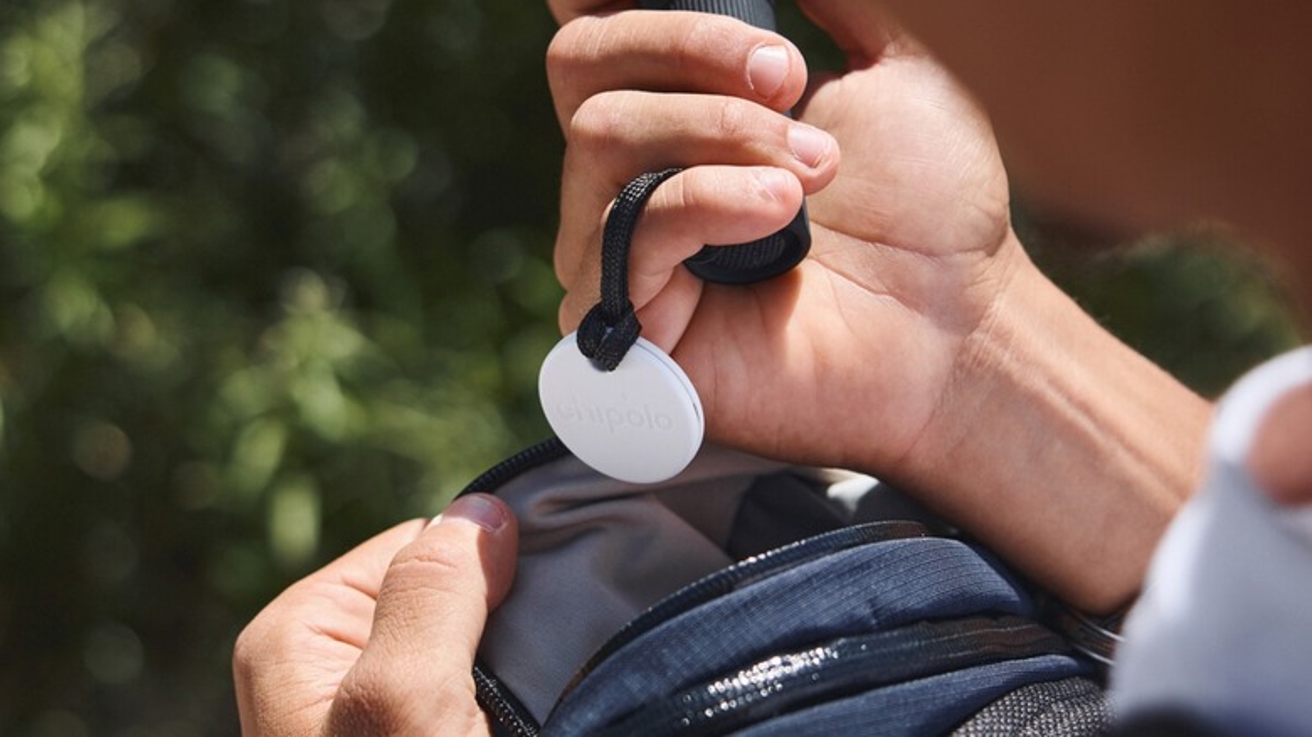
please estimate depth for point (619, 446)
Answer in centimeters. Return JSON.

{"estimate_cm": 43.7}

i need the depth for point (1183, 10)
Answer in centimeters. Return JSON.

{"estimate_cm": 33.1}

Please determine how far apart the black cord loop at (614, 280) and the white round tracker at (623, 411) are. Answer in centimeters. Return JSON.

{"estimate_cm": 2.8}

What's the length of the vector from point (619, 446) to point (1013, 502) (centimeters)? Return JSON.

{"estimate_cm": 9.9}

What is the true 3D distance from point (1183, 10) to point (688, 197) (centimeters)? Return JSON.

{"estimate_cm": 12.1}

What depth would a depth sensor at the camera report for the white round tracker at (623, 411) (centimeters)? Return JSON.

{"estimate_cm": 43.4}

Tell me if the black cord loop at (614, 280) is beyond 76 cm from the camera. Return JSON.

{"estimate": false}

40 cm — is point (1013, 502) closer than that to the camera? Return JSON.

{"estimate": false}

